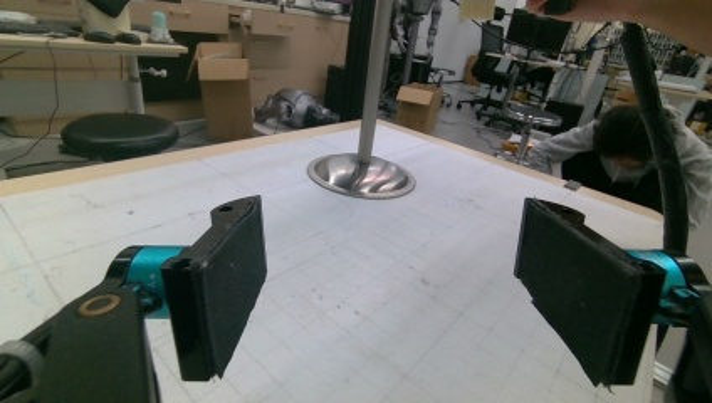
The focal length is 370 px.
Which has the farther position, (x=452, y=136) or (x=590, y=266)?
(x=452, y=136)

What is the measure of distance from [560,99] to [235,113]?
9.133 ft

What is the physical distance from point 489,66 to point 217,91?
111.40 inches

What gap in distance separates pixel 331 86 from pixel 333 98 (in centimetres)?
10.9

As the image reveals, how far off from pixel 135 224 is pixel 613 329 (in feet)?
1.21

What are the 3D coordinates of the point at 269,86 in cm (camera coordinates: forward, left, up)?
(290.3, 69.1, 91.6)

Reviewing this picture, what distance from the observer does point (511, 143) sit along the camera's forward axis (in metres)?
2.81

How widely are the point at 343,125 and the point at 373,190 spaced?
0.30 m

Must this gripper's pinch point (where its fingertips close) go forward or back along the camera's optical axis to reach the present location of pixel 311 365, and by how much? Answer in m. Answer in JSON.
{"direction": "forward", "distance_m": 0.111}

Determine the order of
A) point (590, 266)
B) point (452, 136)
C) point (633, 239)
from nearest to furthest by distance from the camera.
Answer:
1. point (590, 266)
2. point (633, 239)
3. point (452, 136)

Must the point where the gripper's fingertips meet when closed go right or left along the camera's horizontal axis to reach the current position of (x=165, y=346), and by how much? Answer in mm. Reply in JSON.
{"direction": "left", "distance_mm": 127}

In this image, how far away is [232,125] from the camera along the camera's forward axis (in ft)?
7.47

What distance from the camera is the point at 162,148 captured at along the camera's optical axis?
3.662 feet

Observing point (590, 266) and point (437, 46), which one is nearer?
point (590, 266)

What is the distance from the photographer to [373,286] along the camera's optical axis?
29.8 centimetres

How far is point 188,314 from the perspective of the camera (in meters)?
0.06

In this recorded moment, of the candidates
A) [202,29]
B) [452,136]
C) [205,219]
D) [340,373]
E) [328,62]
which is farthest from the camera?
[328,62]

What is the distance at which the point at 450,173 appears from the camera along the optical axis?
0.56 meters

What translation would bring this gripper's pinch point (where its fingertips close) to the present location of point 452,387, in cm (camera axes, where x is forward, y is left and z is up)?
(10.9, -5.0, -10.7)

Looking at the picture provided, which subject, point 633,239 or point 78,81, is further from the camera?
point 78,81

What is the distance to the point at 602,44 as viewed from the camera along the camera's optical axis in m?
3.22

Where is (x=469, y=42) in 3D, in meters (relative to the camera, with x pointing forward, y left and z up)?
(4.139, -1.290, 1.809)

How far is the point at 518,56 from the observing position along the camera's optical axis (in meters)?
3.57

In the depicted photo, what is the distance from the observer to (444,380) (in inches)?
8.93

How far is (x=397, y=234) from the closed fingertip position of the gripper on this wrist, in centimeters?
26.7

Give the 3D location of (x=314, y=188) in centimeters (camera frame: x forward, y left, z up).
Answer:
(44.7, 5.1, 1.5)

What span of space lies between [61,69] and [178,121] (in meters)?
0.71
